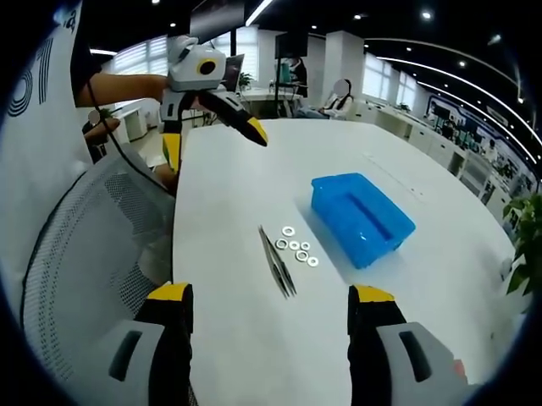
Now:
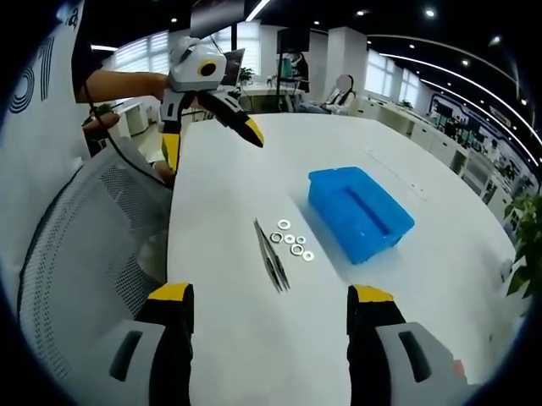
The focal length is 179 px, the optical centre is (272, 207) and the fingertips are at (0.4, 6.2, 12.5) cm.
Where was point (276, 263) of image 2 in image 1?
[282, 270]
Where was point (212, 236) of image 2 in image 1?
[216, 243]
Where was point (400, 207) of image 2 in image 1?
[401, 212]
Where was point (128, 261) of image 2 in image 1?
[132, 270]
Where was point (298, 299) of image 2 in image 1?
[302, 304]
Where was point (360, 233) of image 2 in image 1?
[362, 238]
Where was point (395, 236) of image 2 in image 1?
[397, 241]
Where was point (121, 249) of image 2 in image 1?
[124, 257]
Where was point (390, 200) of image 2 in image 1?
[392, 205]
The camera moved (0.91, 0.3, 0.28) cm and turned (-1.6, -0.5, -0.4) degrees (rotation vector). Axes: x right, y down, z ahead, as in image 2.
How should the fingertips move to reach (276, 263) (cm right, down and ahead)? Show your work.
Same point in image 1: (282, 270)
Lens distortion: small
Corrected for the turn = (282, 270) rotated by (1.6, 0.5, 0.4) degrees = (283, 265)
Disparity in x = 283 - 276 = 7 px, too small to triangulate
Depth ≈ 22.6 cm
Right of the camera ≈ 0.5 cm
Down from the camera ≈ 7.3 cm
Offset = (right, down, depth) - fingertips = (0.5, 7.3, 22.6) - (0.4, 6.2, 12.5) = (0.1, 1.1, 10.1) cm
Would the fingertips close on that exact spot? no
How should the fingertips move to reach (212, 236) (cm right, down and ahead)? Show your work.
Same point in image 1: (216, 243)
Lens distortion: small
Corrected for the turn = (216, 243) rotated by (1.6, 0.5, 0.4) degrees = (218, 237)
Disparity in x = 218 - 212 = 6 px, too small to triangulate
Depth ≈ 25.2 cm
Right of the camera ≈ -8.9 cm
Down from the camera ≈ 4.3 cm
Offset = (right, down, depth) - fingertips = (-8.9, 4.3, 25.2) - (0.4, 6.2, 12.5) = (-9.3, -1.9, 12.7) cm
Would the fingertips close on that exact spot? no
